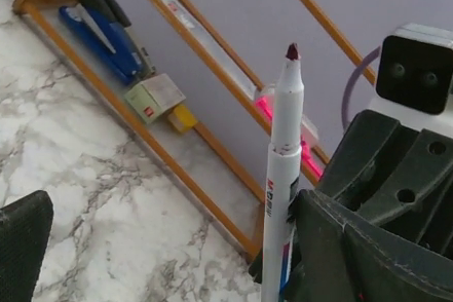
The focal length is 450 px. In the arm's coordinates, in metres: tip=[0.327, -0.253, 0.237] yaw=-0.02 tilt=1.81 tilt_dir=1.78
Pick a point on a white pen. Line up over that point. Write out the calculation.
White pen: at (285, 149)
Where the gripper would land: (172, 199)
Error right in the image ~ 0.009 m
Error up in the image ~ -0.006 m (measured parallel to the ground, though from here the point appears above the landing spot)
Image right, in the arm's axes = (cos(yaw), sin(yaw)) = (cos(-0.02), sin(-0.02)) = (1.000, -0.020)
Image up, in the arm's axes = (-sin(yaw), cos(yaw)) = (0.020, 1.000)
Move = error right * image right + error up * image up = 0.009 * (1.000, -0.020) + (-0.006) * (0.020, 1.000) = (0.009, -0.006) m
Goal = tip + move = (0.327, -0.253) + (0.009, -0.006) = (0.336, -0.259) m
Length of the move = sqrt(0.009**2 + (-0.006)**2) = 0.011 m
Lined up to begin with (within 0.02 m)? 0.011 < 0.02, so yes
